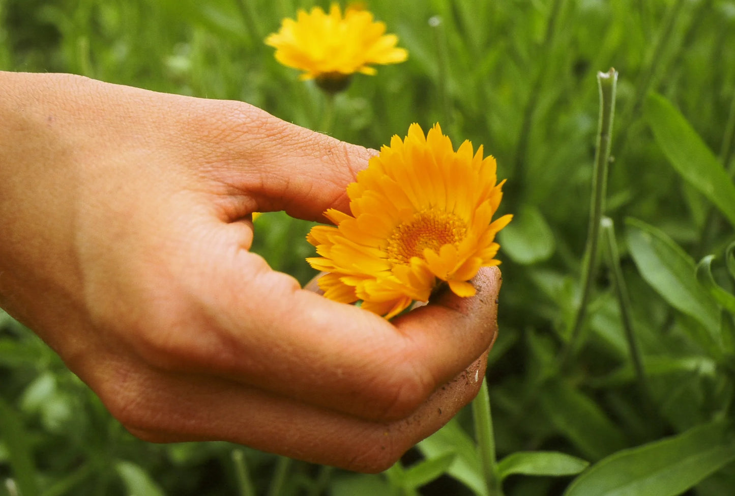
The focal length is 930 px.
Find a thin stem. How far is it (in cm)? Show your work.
Position in the image: (595, 203)
Edges: (562, 366), (613, 69)
Size in pixels = √((613 - 562)² + (366 - 69)²) = 301 px
Actual size ≈ 9.3 cm
Distance from the camera = focal length · actual size / size in pixels = 930 · 9.3 / 301 = 28.7 cm
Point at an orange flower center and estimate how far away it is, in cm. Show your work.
Position in the image: (424, 235)
Edges: (385, 250), (462, 220)
Size in pixels = √((462 - 385)² + (250 - 220)²) = 83 px
Actual size ≈ 2.4 cm
Distance from the camera = focal length · actual size / size in pixels = 930 · 2.4 / 83 = 26.9 cm
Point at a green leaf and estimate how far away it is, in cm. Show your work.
Position in the image: (671, 274)
Edges: (625, 219), (718, 341)
Size in pixels = √((718 - 625)² + (341 - 219)²) = 153 px
Actual size ≈ 5.6 cm
Distance from the camera = focal length · actual size / size in pixels = 930 · 5.6 / 153 = 34.0 cm
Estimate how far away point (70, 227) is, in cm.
24.8
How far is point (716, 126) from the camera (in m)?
0.448
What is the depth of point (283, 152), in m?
0.265
